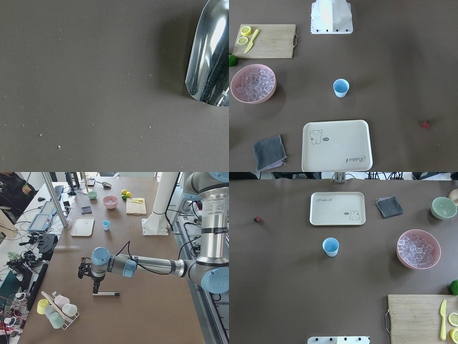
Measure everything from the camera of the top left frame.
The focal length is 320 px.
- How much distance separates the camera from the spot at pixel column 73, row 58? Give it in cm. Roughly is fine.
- Depth: 40 cm.
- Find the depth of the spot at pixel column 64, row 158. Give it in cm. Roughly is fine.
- Looks like 40 cm.
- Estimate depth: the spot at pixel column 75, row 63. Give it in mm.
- Approximately 397 mm.
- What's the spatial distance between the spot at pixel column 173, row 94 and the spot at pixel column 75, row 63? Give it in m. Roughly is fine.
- Somewhere around 0.13 m.
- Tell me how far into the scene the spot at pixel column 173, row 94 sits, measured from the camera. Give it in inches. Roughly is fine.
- The depth is 16 in.
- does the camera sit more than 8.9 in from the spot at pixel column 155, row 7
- yep
